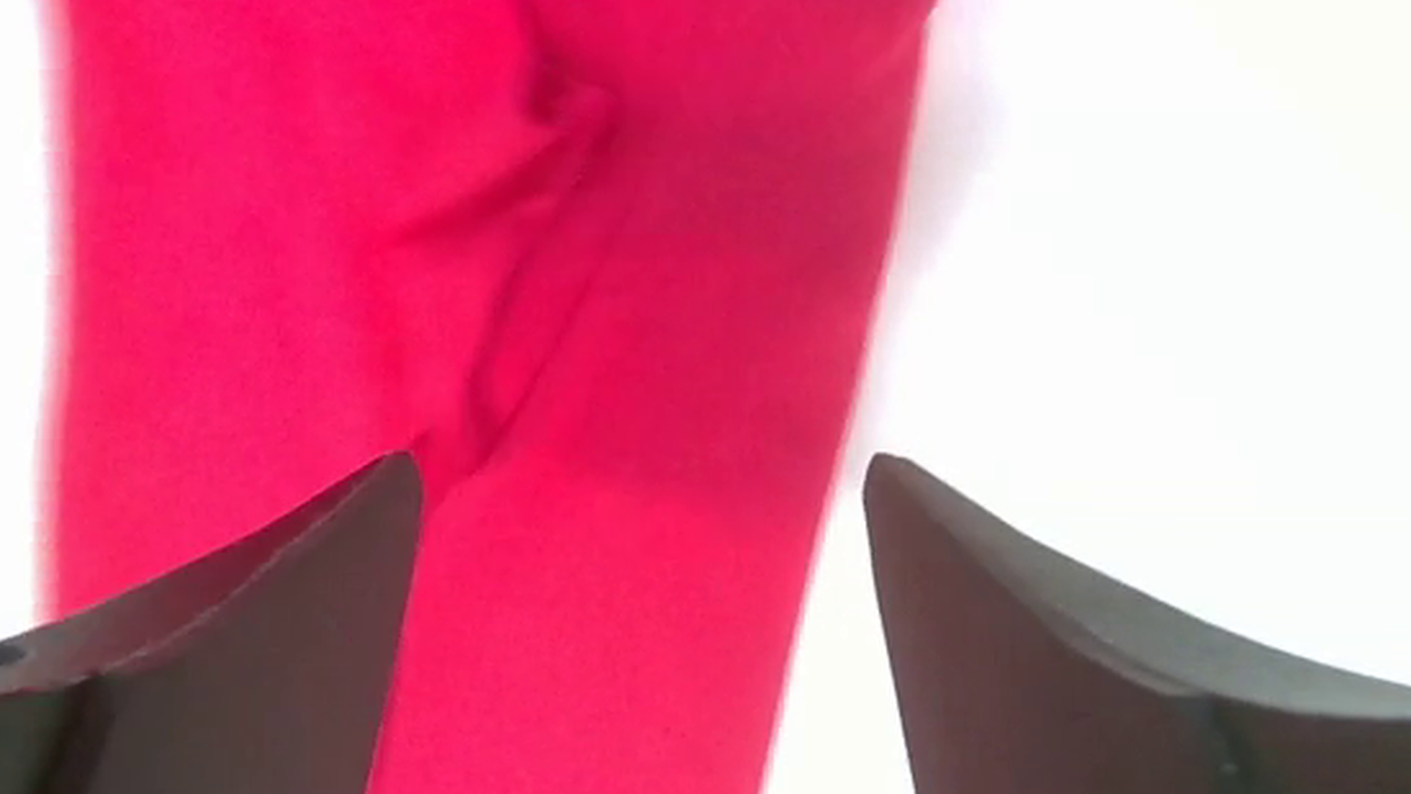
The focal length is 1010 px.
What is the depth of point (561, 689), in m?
0.274
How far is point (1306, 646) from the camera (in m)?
0.258
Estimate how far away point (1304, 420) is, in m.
0.250
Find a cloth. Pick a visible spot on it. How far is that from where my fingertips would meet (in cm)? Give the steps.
Where the fingertips would meet: pixel (633, 489), depth ≈ 14.9 cm
Cloth: pixel (489, 75), depth ≈ 25.8 cm
Ahead = object depth - fingertip depth = 25.8 - 14.9 = 10.9 cm
Right of the fingertips ≈ -3.8 cm
Down from the fingertips ≈ -9.3 cm
Total distance = √(ahead² + right² + down²) = √(10.9² + (-3.8)² + (-9.3)²) = 14.8 cm
